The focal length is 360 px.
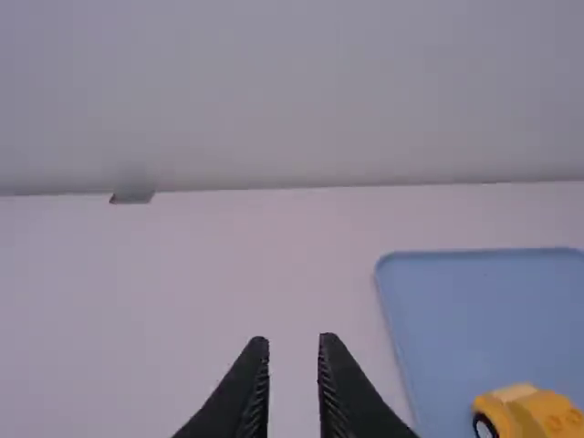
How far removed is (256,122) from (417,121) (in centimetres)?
24.3

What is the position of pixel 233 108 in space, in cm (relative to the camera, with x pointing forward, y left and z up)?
(52.4, 8.8, 16.9)

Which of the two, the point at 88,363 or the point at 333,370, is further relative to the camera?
the point at 88,363

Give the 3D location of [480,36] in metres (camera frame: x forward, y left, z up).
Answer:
(0.471, -0.249, 0.249)

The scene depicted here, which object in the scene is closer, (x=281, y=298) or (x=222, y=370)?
(x=222, y=370)

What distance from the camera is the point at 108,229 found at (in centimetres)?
50.6

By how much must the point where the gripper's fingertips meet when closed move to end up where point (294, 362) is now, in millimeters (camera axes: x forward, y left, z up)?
(247, 0, -99)

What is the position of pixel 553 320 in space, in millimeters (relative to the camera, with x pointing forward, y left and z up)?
(370, -272, -102)

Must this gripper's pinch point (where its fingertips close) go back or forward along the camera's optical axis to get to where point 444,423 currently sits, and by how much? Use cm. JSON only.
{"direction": "forward", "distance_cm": 19.5}

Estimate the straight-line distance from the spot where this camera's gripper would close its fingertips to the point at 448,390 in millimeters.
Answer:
281

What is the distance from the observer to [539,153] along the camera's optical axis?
1.894ft

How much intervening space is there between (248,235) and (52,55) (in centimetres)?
35.8

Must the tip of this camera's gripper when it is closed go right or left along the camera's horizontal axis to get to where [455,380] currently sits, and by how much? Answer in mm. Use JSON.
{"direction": "right", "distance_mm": 146}

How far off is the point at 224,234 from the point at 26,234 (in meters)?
0.282

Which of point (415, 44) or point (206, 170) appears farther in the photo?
point (206, 170)

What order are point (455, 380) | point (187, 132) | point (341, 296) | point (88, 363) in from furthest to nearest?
point (187, 132)
point (341, 296)
point (88, 363)
point (455, 380)

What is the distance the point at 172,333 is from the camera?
369 millimetres

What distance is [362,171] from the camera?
590 millimetres

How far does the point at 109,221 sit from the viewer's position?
1.706 feet

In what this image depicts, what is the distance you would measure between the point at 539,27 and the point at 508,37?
0.039 meters

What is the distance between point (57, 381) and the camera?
0.328 metres

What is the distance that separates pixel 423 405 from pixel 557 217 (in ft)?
1.269

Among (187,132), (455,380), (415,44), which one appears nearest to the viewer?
(455,380)

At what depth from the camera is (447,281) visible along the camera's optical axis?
0.415m

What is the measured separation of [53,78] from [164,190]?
0.712 feet

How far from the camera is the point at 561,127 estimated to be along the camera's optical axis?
0.551m

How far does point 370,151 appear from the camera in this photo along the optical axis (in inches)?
22.45
